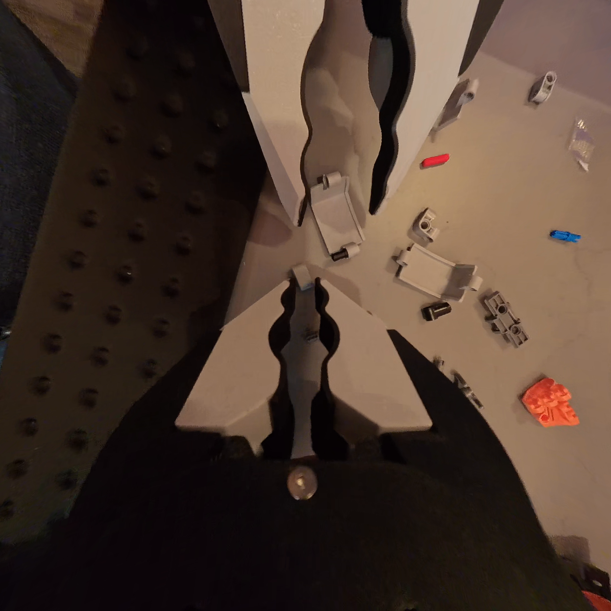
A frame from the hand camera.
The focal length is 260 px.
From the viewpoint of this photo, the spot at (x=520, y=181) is 167mm away.
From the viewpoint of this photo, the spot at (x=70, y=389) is 128mm away.
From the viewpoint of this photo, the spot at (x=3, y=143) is 112mm away.
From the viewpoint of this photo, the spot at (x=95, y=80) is 126mm away.
